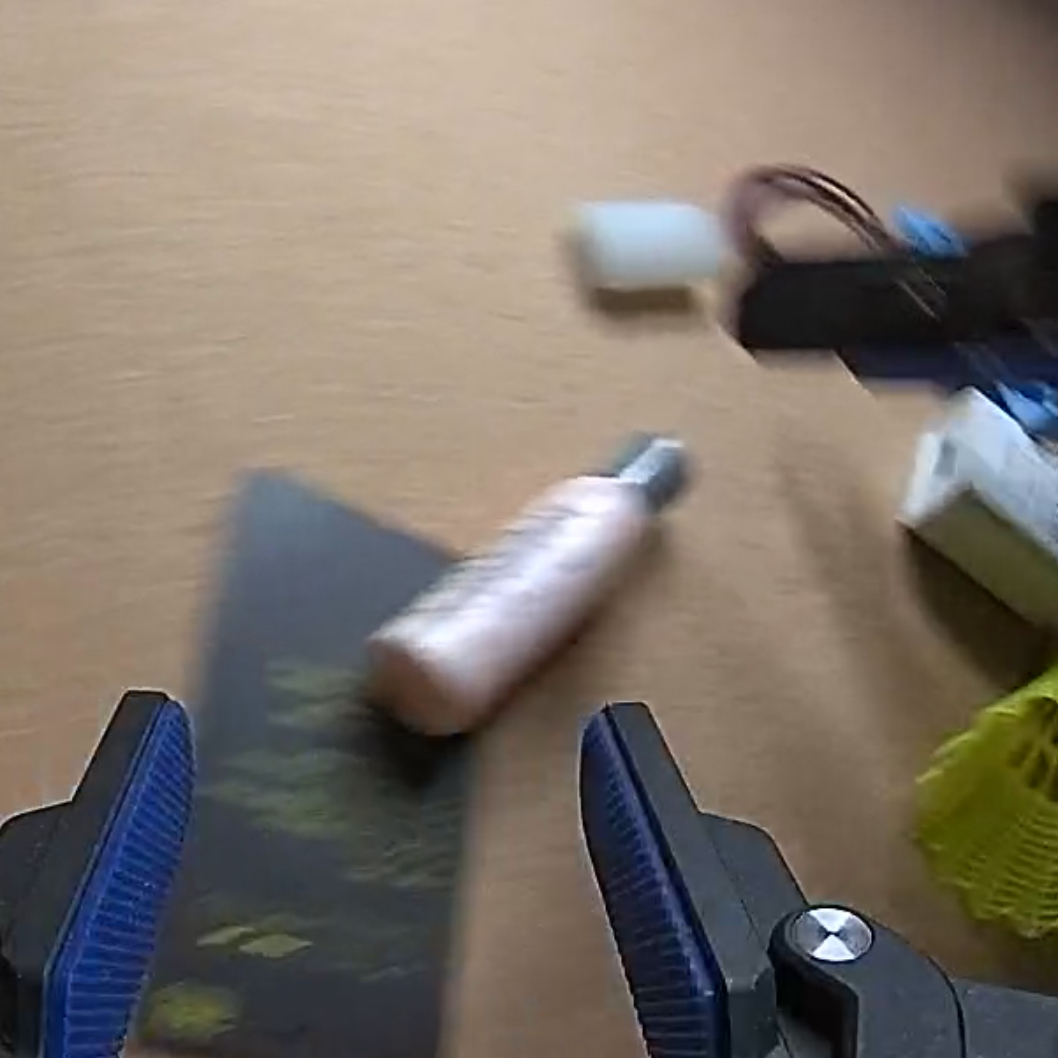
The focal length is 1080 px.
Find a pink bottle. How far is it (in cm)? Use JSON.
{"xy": [523, 594], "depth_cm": 17.5}
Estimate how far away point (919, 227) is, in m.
0.27
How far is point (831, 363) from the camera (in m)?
0.24
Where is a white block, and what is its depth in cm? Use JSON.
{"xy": [646, 250], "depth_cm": 23.4}
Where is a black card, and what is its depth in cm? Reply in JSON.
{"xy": [330, 805], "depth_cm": 16.8}
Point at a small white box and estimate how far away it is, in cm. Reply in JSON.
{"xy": [1007, 514], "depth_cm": 21.0}
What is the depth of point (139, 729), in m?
0.10
